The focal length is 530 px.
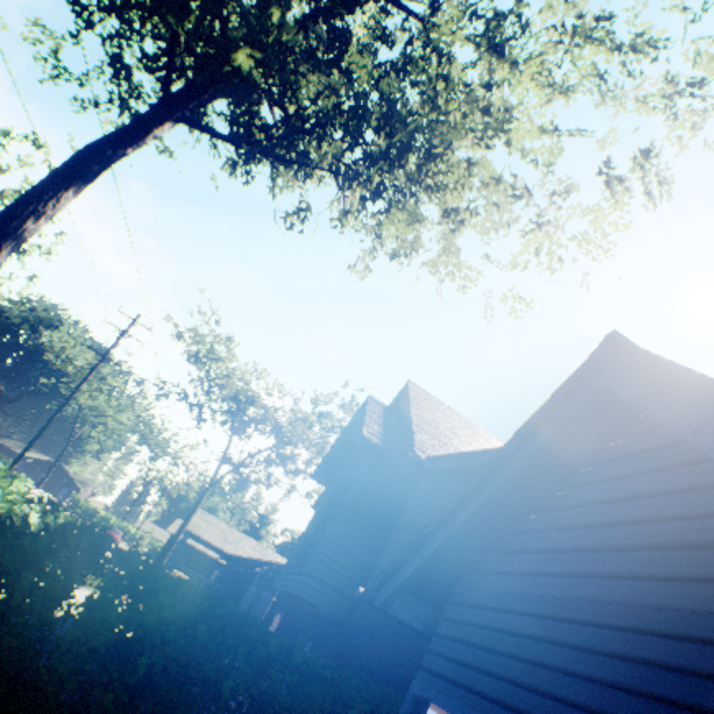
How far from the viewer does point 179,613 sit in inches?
271

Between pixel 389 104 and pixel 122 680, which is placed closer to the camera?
pixel 122 680

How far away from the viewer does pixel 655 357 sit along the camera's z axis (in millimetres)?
3287

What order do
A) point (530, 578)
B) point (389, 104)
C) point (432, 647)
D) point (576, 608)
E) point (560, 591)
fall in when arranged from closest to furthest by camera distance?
1. point (576, 608)
2. point (560, 591)
3. point (530, 578)
4. point (432, 647)
5. point (389, 104)

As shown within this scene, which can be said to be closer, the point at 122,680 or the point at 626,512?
the point at 626,512

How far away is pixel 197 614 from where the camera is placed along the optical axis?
23.0ft

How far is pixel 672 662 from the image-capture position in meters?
2.52

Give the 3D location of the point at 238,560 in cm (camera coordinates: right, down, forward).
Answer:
(-976, 1712, 4191)

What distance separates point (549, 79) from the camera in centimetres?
1274

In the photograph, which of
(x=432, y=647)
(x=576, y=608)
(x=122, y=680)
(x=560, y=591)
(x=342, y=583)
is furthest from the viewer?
(x=342, y=583)

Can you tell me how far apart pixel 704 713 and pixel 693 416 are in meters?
1.44

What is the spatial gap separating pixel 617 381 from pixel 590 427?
0.67m

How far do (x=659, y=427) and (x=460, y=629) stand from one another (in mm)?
2418

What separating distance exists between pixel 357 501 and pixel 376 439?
155 centimetres

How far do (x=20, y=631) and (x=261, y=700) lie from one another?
10.5 feet

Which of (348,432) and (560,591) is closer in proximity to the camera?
(560,591)

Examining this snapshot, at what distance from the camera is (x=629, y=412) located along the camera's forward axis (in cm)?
410

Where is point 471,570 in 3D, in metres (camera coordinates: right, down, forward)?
(1.14, 2.12, 4.92)

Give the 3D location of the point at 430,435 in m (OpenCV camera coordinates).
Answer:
(2.04, 2.25, 14.16)

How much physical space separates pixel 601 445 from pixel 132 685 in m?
6.31

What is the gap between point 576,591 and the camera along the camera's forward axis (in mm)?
3445

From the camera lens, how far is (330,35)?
13.8 meters

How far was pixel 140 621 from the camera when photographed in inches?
262
